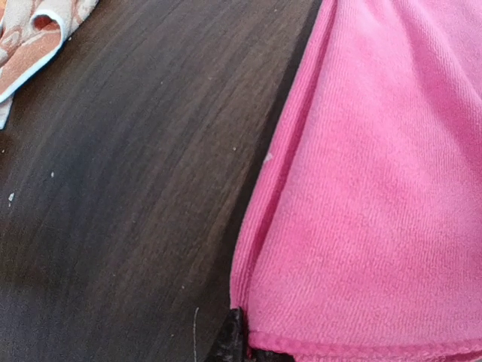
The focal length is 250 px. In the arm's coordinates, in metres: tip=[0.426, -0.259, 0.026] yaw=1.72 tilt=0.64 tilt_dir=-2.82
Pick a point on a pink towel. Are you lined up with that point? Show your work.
Pink towel: at (357, 267)
Spot straight below the gripper: (250, 320)
Error right in the image ~ 0.041 m
Error up in the image ~ 0.022 m
Image right, in the arm's axes = (cos(yaw), sin(yaw)) = (cos(1.72), sin(1.72)) = (-0.149, 0.989)
Image up, in the arm's axes = (-sin(yaw), cos(yaw)) = (-0.989, -0.149)
Move = error right * image right + error up * image up = 0.041 * (-0.149, 0.989) + 0.022 * (-0.989, -0.149) = (-0.028, 0.037) m
New position = tip + move = (0.426, -0.259) + (-0.028, 0.037) = (0.398, -0.222) m
Distance to move = sqrt((-0.028)**2 + 0.037**2) = 0.046 m
Lined up (within 0.02 m)? 0.046 >= 0.02, so no
